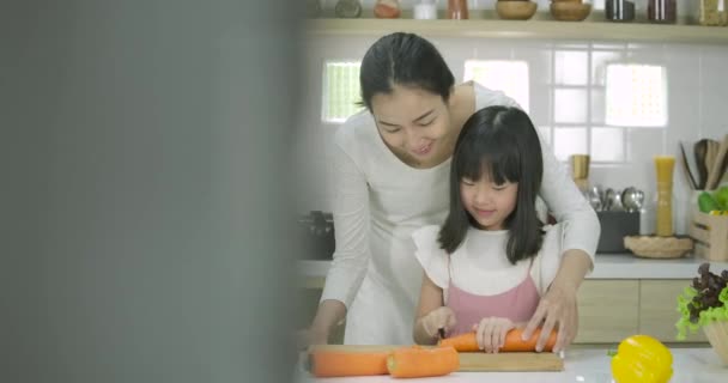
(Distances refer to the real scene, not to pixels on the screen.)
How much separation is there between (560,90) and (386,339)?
160cm

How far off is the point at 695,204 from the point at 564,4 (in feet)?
2.63

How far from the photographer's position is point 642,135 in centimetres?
326

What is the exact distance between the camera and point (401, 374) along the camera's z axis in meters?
1.40

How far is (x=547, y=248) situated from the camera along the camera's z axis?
1.82 m

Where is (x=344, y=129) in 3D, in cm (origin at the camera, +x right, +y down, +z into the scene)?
(-4, -11, 175)

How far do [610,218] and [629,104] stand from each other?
48 centimetres

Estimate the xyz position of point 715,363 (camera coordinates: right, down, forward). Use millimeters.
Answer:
(585, 286, 1569)

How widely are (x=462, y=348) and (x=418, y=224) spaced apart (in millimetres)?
367

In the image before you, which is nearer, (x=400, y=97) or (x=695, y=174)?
(x=400, y=97)

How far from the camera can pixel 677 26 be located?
3.07 meters

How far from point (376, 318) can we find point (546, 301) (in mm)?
424

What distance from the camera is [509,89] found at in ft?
10.5

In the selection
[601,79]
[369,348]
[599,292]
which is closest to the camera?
[369,348]

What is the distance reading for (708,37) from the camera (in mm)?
3115

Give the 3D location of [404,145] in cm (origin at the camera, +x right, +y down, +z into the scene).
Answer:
(7, -8, 157)

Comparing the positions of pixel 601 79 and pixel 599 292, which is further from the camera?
pixel 601 79

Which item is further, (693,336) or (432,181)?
(693,336)

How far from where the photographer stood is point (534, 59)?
320 cm

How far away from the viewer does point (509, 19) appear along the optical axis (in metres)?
3.04

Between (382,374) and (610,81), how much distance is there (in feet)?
6.88

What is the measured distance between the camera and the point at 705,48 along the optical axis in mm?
3250

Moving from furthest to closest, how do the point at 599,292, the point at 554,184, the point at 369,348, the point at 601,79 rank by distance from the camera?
the point at 601,79, the point at 599,292, the point at 554,184, the point at 369,348
